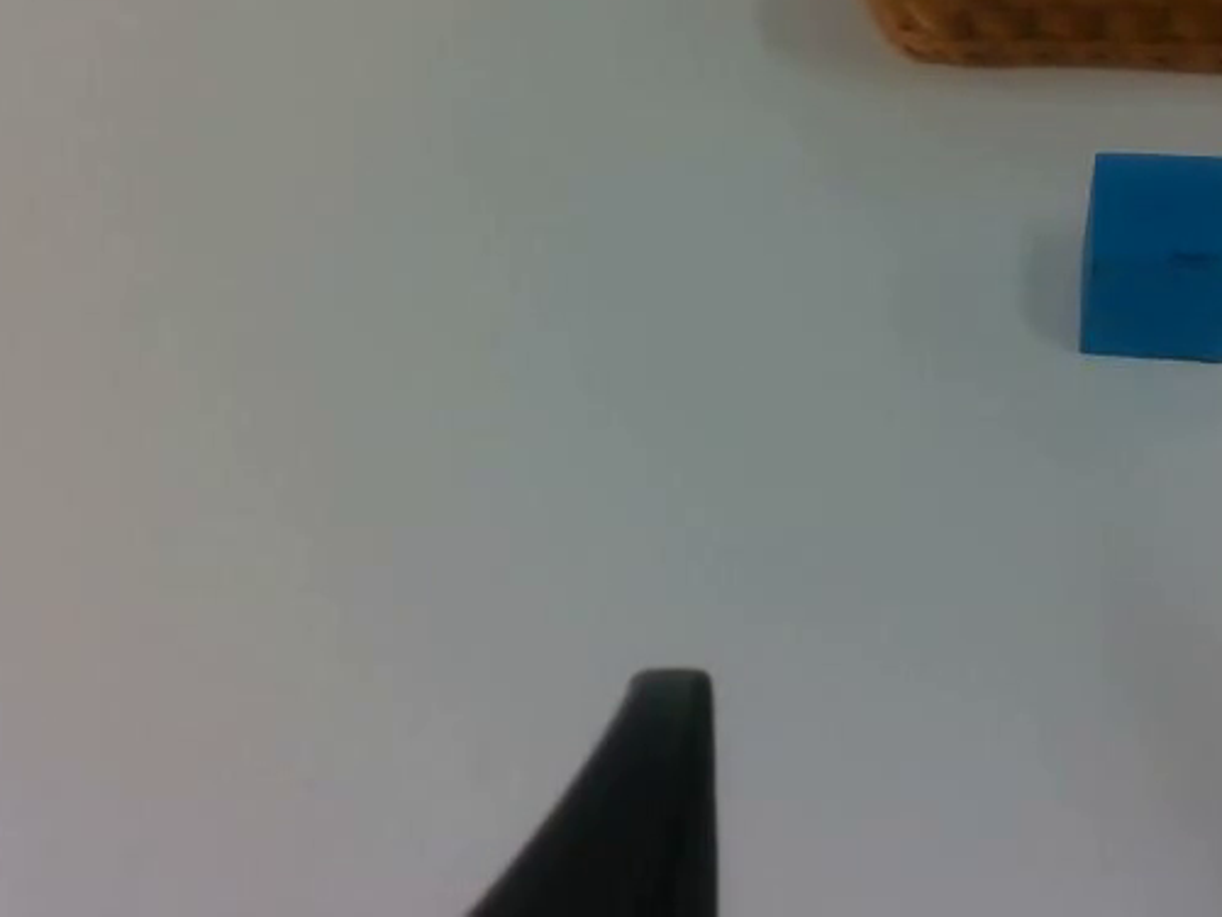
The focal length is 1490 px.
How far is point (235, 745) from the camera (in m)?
0.434
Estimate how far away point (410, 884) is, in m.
0.404
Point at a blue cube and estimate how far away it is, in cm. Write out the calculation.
Pixel: (1169, 228)
Opposite edges: (1161, 356), (1175, 156)
Size in the image = sqrt((1175 - 1161)^2 + (356 - 156)^2) = 200 px
True size ≈ 6.5 cm
Depth = focal length * true size / size in the image = 1490 * 6.5 / 200 = 48.4 cm
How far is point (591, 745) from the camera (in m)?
0.426
